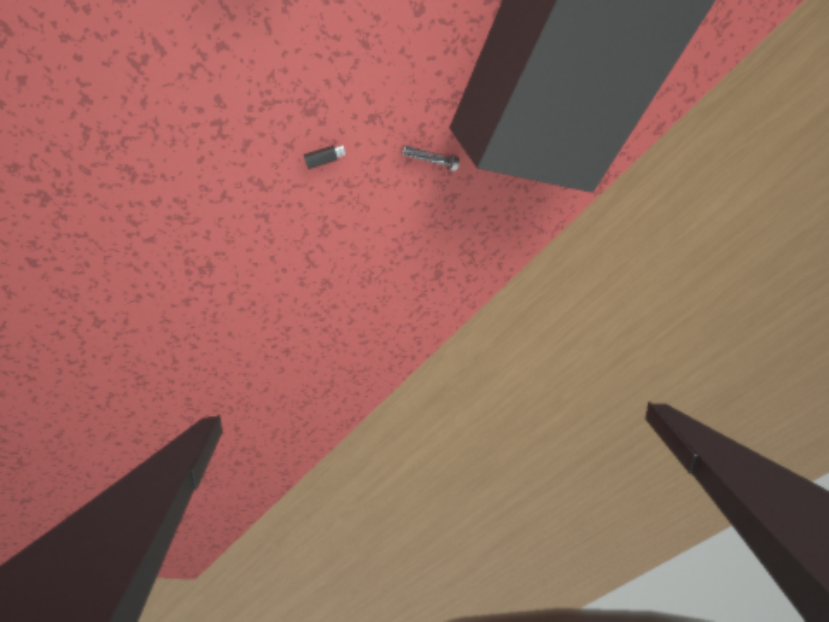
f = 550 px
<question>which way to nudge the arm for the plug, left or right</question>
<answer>left</answer>
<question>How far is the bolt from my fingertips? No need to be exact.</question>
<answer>around 354 mm</answer>
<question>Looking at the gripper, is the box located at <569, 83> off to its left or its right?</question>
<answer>right</answer>
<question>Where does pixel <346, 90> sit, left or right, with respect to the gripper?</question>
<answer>left</answer>
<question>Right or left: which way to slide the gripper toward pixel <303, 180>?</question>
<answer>left</answer>
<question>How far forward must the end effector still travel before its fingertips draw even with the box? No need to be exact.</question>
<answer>around 289 mm</answer>
